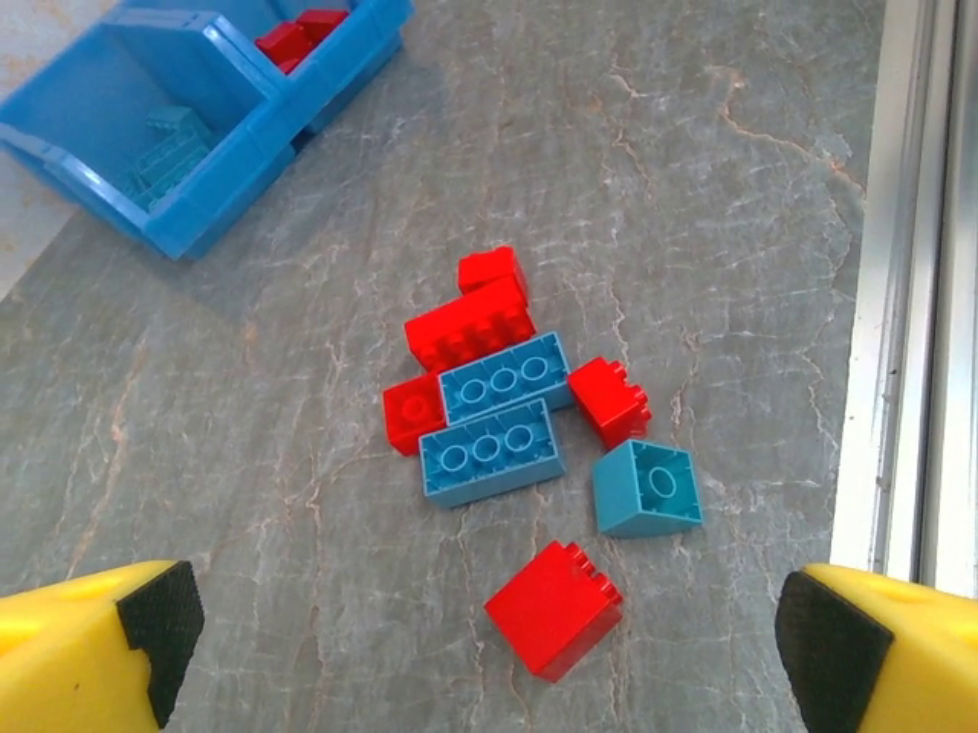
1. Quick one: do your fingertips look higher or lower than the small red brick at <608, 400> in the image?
lower
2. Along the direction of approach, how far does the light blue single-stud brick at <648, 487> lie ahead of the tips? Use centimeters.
about 12.7 cm
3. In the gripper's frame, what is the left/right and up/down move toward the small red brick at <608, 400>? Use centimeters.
right: 5.1 cm, down: 5.3 cm
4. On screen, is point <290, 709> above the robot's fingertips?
no
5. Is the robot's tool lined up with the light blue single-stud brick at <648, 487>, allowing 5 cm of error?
no
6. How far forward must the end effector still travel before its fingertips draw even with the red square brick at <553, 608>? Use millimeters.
about 91 mm
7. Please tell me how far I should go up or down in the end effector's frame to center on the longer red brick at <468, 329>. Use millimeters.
down: 45 mm
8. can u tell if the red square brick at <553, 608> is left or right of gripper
right
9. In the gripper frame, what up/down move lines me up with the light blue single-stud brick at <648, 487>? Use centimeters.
down: 7.5 cm
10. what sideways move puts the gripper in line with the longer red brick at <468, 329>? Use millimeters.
left: 11 mm
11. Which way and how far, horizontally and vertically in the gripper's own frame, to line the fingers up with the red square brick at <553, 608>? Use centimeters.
right: 2.4 cm, down: 10.4 cm
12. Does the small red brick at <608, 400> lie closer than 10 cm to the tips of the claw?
no
